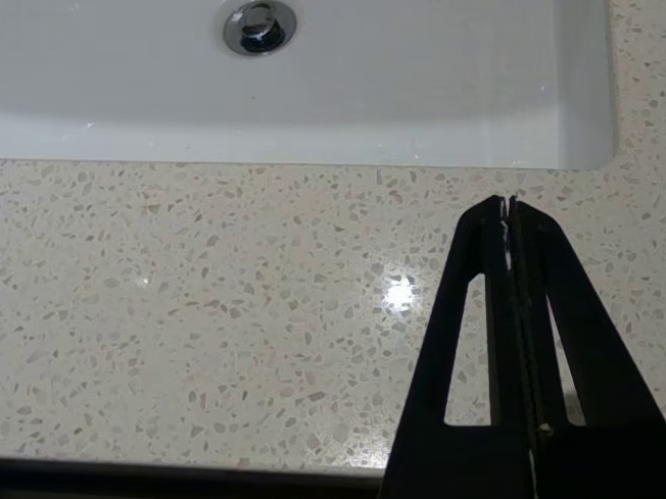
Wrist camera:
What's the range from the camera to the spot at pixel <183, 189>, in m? approximately 0.282 m
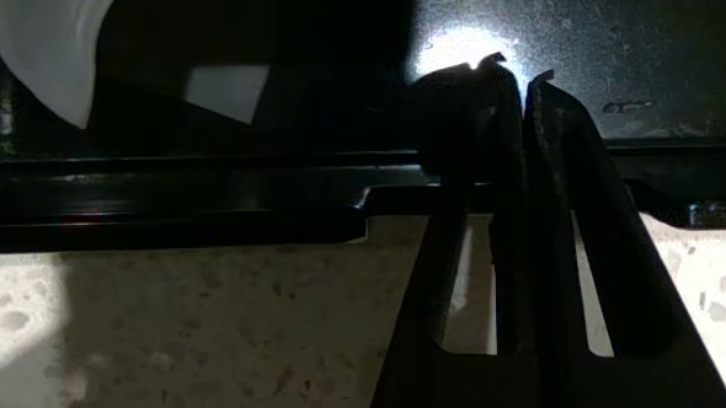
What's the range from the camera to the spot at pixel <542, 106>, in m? approximately 0.123 m
